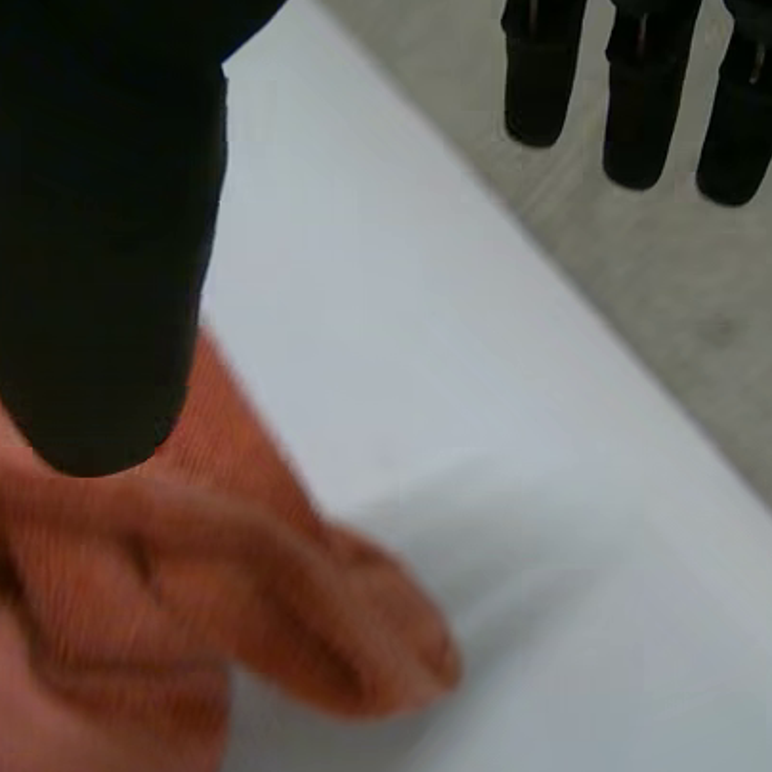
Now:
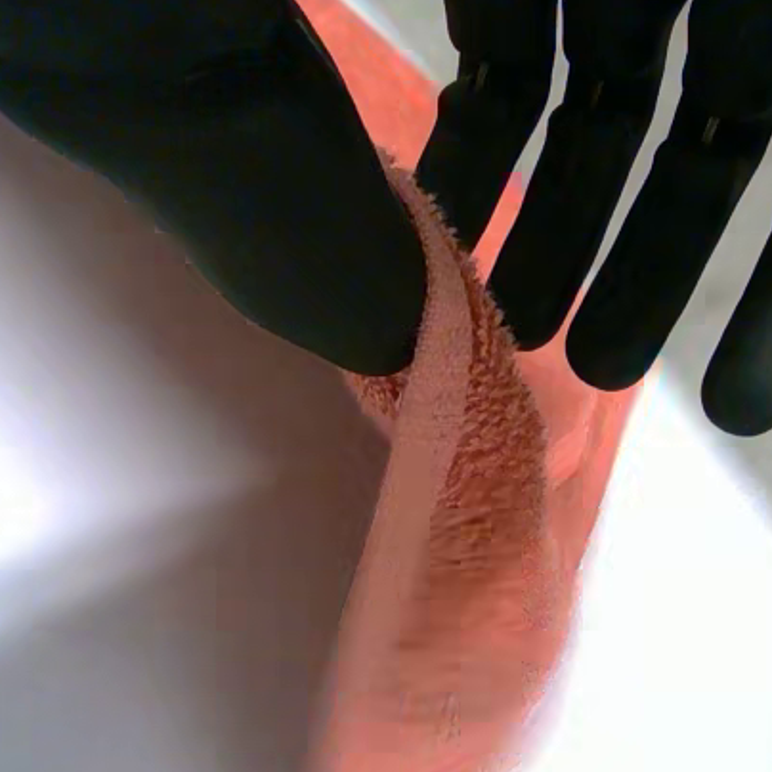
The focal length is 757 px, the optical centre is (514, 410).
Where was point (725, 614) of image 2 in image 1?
[724, 638]
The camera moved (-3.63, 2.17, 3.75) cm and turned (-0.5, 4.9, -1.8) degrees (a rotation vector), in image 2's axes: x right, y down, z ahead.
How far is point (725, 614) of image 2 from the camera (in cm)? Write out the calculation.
Same point in image 1: (724, 638)
Lens distortion: small
Without the rotation = (724, 638) rotated by (0.5, -4.9, 1.8) degrees = (648, 632)
Parallax in x = 648 − 725 = -77 px
Pixels from centre = 648 − 514 = 134 px
Depth = (focal length × move right − pixels from centre × move ahead) ÷ parallax = (757 × (-3.63) − 134 × 3.75) ÷ (-77) = (-2747.91 − 502.5) ÷ (-77) = -3250.41 ÷ (-77) = 42.2 cm
